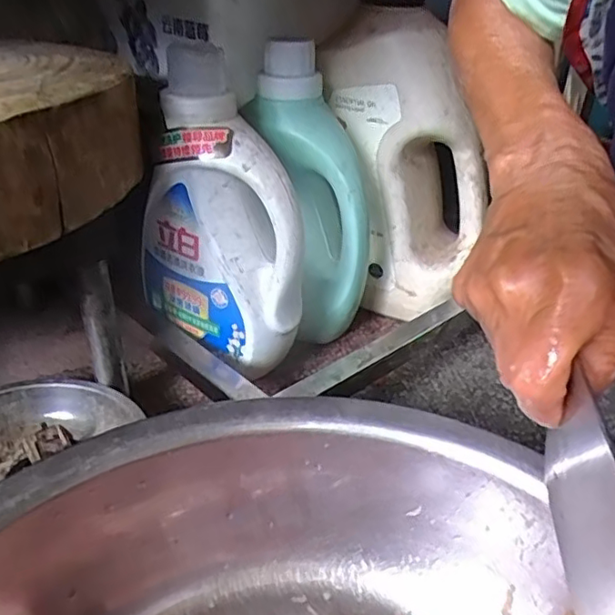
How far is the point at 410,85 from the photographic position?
572mm

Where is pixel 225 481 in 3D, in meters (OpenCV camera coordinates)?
(-0.053, 0.112, 0.384)

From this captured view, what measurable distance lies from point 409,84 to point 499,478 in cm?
38.3

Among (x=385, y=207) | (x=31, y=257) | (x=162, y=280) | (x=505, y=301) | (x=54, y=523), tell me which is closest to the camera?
(x=505, y=301)

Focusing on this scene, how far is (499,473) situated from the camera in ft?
1.163

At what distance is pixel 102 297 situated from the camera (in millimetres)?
476

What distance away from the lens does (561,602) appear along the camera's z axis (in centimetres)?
34.2

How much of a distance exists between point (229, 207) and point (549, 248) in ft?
1.076

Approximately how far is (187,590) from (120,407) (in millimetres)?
187

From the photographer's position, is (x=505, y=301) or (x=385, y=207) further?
(x=385, y=207)

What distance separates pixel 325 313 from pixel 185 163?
0.219 metres

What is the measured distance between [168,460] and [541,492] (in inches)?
8.69

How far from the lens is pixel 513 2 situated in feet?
1.138

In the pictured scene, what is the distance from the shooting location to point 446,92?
0.579m

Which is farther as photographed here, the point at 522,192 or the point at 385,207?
the point at 385,207

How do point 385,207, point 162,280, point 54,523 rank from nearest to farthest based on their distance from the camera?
point 54,523 < point 162,280 < point 385,207

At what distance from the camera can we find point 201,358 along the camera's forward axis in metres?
0.539

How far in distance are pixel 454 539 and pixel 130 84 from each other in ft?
1.305

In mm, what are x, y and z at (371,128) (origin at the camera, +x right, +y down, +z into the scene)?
(65, -181, 605)

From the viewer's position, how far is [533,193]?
266 mm

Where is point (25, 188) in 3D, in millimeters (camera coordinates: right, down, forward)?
(-171, -72, 362)

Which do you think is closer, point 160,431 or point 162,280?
point 160,431

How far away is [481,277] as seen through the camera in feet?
0.832
